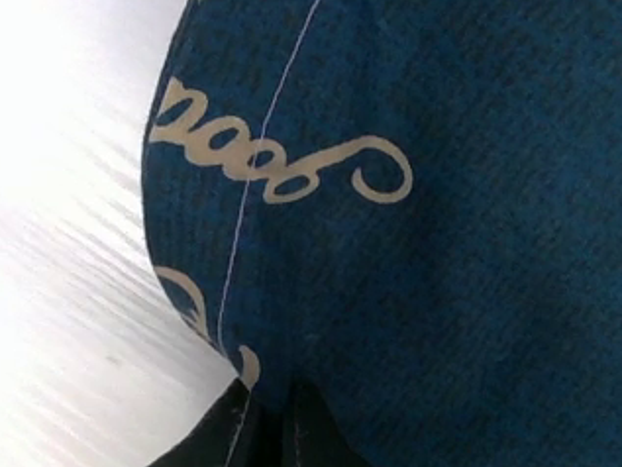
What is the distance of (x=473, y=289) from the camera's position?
5.21 inches

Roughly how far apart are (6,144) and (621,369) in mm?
117

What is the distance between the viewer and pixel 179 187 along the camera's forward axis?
0.131 meters

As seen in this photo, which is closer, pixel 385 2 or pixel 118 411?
pixel 385 2

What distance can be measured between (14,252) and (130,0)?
0.052 metres

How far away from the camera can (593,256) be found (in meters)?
0.127

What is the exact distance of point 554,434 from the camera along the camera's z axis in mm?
136

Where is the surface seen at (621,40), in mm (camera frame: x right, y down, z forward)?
(47, -29, 119)

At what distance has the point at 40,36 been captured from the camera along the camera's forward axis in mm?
136

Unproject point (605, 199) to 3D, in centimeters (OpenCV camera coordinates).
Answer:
(4.7, -0.5, 12.4)

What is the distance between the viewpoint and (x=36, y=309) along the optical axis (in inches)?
5.86

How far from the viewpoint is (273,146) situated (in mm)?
127

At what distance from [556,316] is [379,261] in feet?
0.104

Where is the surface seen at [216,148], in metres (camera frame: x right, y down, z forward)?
(-0.016, -0.014, 0.128)

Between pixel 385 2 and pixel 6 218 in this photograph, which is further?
pixel 6 218

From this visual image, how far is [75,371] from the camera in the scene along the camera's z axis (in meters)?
0.152

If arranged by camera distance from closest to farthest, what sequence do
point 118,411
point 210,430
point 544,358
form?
1. point 210,430
2. point 544,358
3. point 118,411

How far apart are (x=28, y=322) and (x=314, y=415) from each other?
0.065 meters

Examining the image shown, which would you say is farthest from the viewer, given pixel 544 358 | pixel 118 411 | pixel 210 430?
pixel 118 411

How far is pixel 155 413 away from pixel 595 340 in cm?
8.5

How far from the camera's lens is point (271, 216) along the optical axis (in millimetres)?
130

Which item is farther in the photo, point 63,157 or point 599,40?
point 63,157

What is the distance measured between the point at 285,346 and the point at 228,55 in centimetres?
5.0
